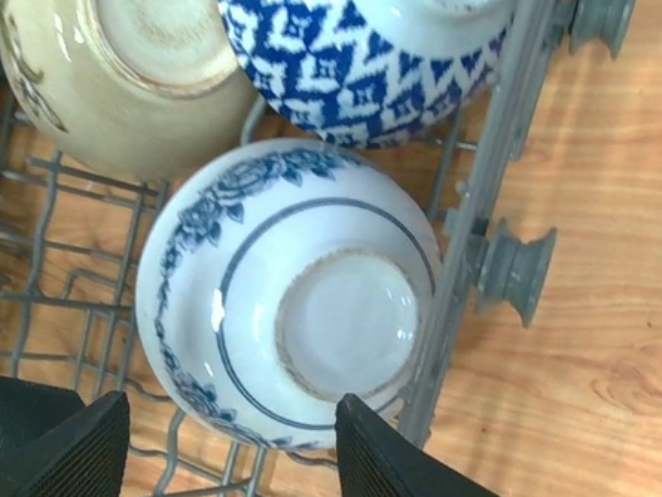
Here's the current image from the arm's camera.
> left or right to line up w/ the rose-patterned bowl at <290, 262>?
right
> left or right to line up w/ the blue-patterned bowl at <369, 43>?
right
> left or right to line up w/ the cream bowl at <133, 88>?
left
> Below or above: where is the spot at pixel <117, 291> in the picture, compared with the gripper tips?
above
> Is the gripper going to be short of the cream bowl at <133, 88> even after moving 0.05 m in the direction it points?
yes
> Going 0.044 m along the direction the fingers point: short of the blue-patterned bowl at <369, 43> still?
yes
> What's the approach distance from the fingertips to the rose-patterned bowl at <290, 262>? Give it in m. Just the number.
0.053
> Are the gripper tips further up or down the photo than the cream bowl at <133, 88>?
down
